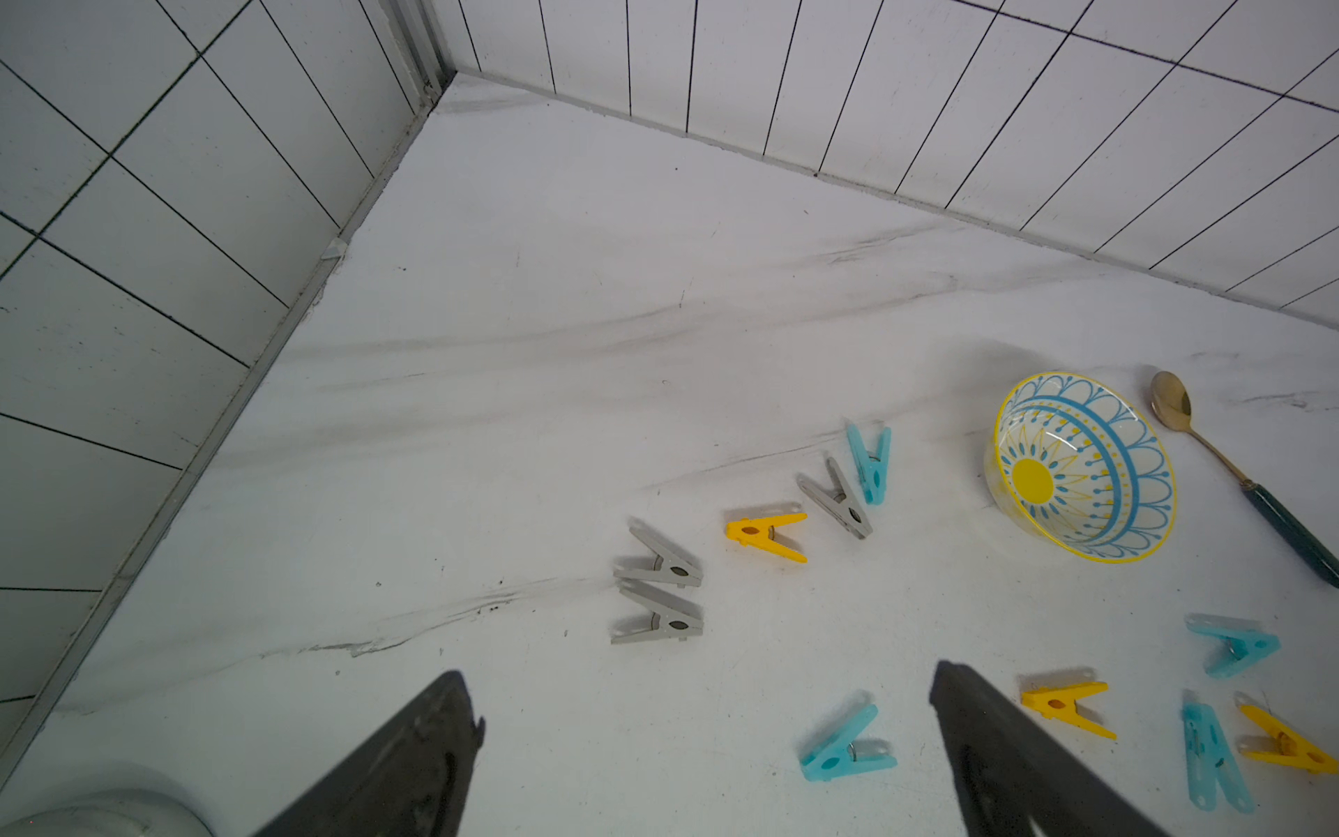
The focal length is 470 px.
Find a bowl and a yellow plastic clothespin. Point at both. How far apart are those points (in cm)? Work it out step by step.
Bowl: pixel (1081, 480), depth ≈ 34.4 cm
Yellow plastic clothespin: pixel (755, 533), depth ≈ 30.9 cm
Offset across the image ≈ 24.4 cm
Depth offset = 34.4 − 30.9 = 3.5 cm
Straight-line distance = √(offset across the image² + depth offset²) = √(24.4² + 3.5²) = 24.6 cm
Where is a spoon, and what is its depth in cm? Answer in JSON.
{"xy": [1169, 396], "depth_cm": 38.4}
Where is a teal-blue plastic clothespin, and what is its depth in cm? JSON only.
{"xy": [872, 466], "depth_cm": 33.7}
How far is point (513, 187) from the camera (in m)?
0.40
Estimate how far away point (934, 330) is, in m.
0.39
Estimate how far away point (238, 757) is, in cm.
25.0
